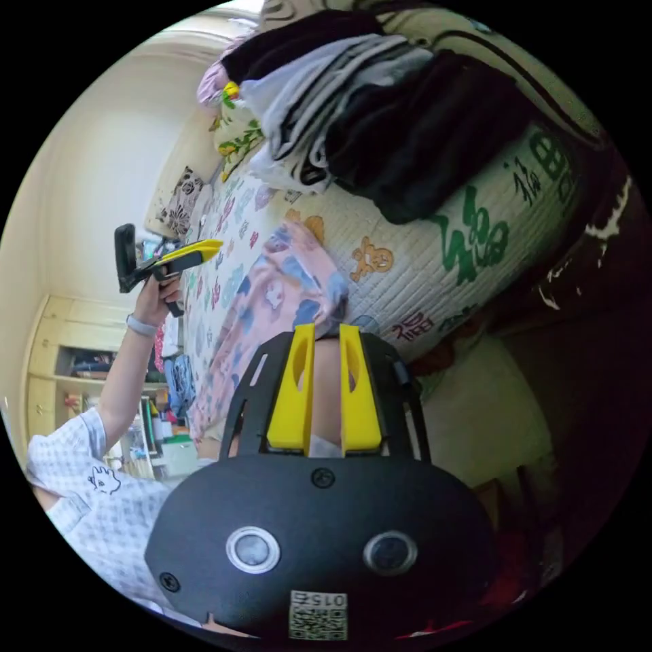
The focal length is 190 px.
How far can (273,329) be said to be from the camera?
1.227ft

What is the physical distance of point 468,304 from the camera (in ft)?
0.79

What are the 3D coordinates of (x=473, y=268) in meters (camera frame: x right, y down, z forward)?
(0.200, -0.084, 0.194)

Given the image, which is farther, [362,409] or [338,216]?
[338,216]

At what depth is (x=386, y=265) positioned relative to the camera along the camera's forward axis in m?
0.24

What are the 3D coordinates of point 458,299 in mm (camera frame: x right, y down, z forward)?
(199, -48, 231)

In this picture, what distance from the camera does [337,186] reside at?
0.984 ft

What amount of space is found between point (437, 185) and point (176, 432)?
137.38 inches

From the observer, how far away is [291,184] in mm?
323

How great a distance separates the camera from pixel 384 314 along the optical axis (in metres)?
0.26

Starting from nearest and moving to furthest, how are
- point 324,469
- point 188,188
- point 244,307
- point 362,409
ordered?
point 324,469 → point 362,409 → point 244,307 → point 188,188

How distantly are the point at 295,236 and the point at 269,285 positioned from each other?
0.12 meters

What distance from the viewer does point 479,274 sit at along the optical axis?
19.8cm

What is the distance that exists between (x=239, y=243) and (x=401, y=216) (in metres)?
0.55

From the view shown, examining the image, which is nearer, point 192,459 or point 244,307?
point 244,307

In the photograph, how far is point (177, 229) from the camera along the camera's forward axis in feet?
5.16

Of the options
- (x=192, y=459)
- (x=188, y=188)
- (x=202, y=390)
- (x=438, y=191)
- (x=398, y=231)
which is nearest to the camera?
(x=438, y=191)

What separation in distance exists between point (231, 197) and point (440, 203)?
102.5 centimetres

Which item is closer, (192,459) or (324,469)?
(324,469)

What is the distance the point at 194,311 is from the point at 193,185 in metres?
1.47

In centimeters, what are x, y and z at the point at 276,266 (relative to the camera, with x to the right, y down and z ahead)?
(-9.3, -13.8, 37.9)

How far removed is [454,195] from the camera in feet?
0.54

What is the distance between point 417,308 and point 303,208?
305 mm
